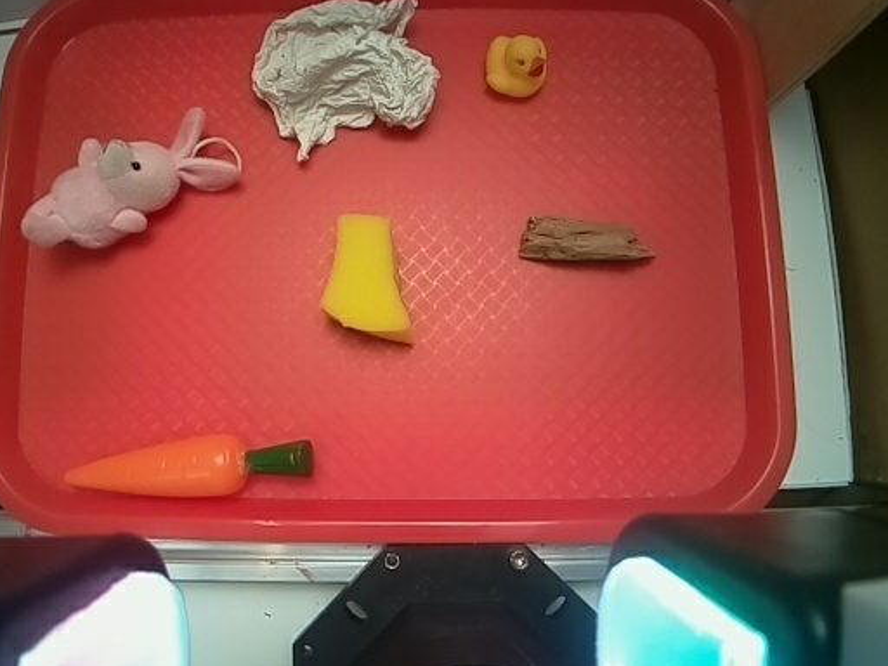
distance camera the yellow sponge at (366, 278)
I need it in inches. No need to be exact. 11 in from the camera.
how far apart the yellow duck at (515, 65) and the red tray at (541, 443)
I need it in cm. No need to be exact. 20 cm or so.
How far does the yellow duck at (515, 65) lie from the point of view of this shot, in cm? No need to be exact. 29 cm from the camera.
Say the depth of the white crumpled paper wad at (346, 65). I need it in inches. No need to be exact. 11 in or so.
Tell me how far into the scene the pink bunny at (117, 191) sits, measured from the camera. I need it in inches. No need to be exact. It's about 11 in away.
